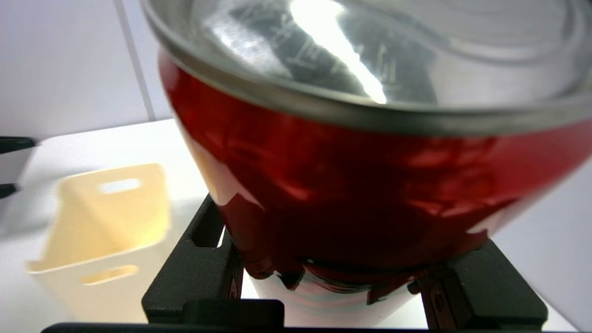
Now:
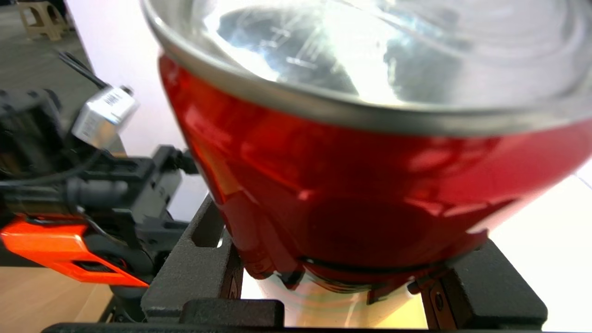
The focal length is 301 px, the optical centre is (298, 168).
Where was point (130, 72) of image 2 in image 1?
out of view
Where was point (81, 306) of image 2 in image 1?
out of view
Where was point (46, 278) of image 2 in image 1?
out of view
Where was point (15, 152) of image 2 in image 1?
out of view
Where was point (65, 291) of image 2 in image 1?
out of view
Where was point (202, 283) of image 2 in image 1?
on the gripper
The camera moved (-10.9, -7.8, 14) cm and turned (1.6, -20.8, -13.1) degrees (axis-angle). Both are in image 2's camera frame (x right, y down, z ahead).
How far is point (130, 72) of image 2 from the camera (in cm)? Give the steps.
In image 1: out of view, so can't triangulate
Depth by eye: about 49.1 cm
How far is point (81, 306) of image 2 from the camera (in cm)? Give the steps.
In image 1: out of view, so can't triangulate
Depth by eye: about 107.7 cm
